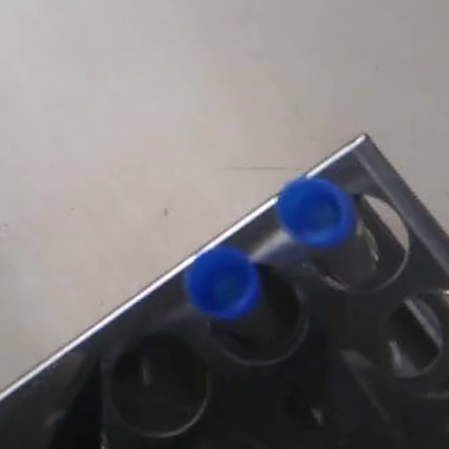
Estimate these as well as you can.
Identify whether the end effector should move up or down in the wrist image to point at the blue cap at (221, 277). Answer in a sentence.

In the camera picture, the vertical way to aim at the blue cap at (221, 277) is up.

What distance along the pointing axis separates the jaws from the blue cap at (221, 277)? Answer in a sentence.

The along-axis distance from the fingertips to the blue cap at (221, 277) works out to 6 mm.

